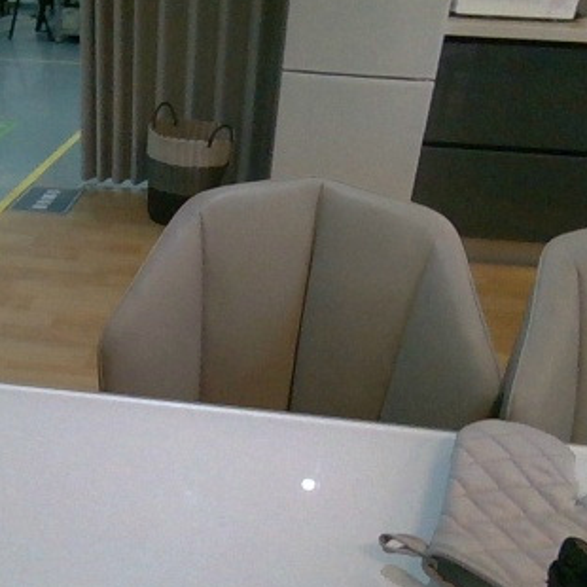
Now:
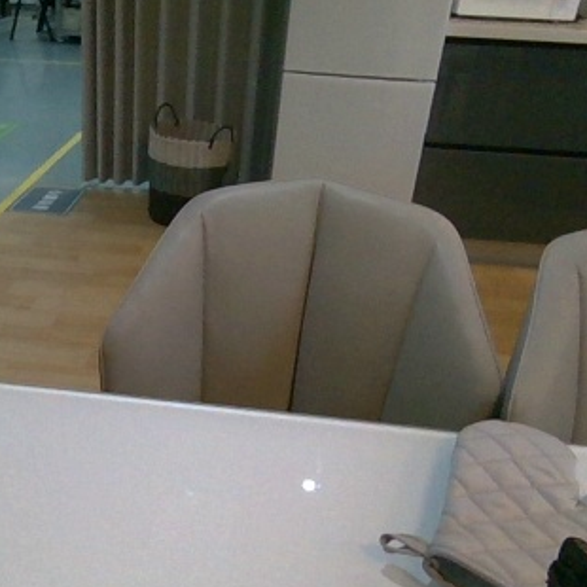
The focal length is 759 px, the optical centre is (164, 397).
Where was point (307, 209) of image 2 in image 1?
[306, 208]
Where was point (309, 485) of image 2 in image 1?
[308, 485]
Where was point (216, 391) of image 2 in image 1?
[215, 390]
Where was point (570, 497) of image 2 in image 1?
[569, 496]
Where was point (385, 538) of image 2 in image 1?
[384, 538]
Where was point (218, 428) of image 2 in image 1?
[217, 428]
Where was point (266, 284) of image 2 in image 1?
[264, 284]
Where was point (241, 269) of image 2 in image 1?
[240, 269]
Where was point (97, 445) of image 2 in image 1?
[96, 445]
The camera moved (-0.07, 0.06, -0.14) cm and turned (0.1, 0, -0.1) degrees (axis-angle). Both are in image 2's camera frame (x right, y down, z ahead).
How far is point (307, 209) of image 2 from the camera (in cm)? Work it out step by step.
Same point in image 1: (306, 208)
Lens distortion: small
Corrected for the turn = (306, 208) rotated by (-0.1, 0, 0.1) degrees = (306, 210)
Parallax in x = 306 − 307 = -1 px, too small to triangulate
Estimated depth ≈ 84.9 cm
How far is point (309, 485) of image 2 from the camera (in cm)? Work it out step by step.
Same point in image 1: (308, 485)
Lens distortion: small
Corrected for the turn = (308, 485) rotated by (-0.1, 0, 0.1) degrees = (308, 487)
Parallax in y = 487 − 485 = 2 px, too small to triangulate
Estimated depth ≈ 69.9 cm
